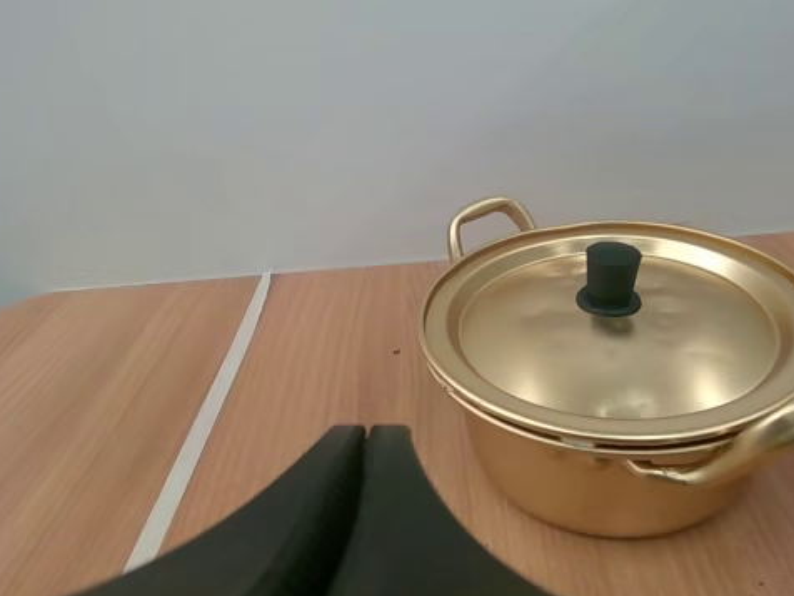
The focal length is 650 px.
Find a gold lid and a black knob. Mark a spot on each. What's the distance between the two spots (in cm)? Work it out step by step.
Gold lid: at (729, 334), depth ≈ 26.1 cm
Black knob: at (611, 296), depth ≈ 27.0 cm
Offset in the image plane ≈ 4.8 cm
Depth offset = 27.0 - 26.1 = 0.9 cm
Distance = √(offset in the image plane² + depth offset²) = √(4.8² + 0.9²) = 4.9 cm
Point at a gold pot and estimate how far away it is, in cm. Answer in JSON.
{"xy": [629, 363], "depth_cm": 25.0}
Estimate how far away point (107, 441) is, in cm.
35.0
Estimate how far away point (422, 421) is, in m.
0.342
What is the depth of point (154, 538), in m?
0.290
